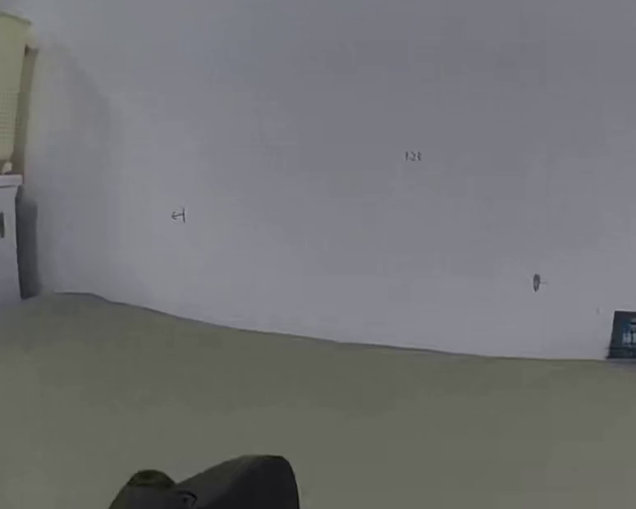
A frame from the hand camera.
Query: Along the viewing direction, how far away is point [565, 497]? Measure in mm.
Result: about 496 mm
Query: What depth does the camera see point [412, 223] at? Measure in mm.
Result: about 1126 mm
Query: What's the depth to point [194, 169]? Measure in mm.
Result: about 1282 mm
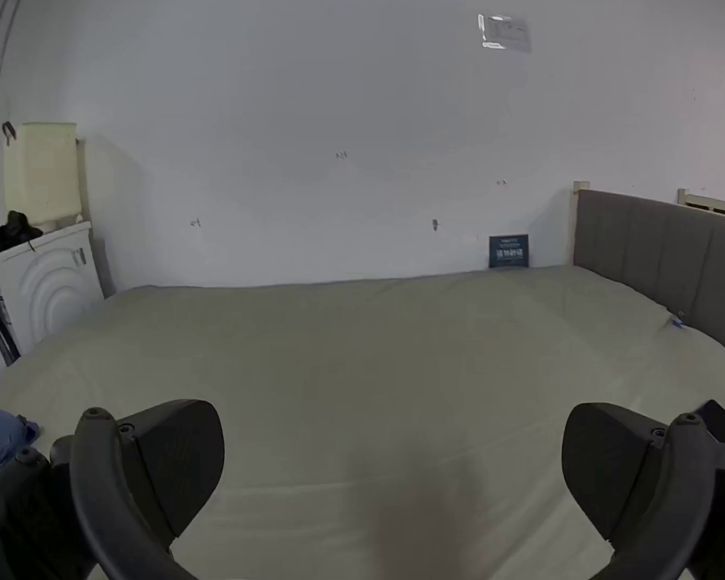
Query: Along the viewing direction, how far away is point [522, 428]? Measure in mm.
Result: about 403 mm
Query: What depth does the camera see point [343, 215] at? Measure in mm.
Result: about 1110 mm
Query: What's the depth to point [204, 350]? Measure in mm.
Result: about 702 mm
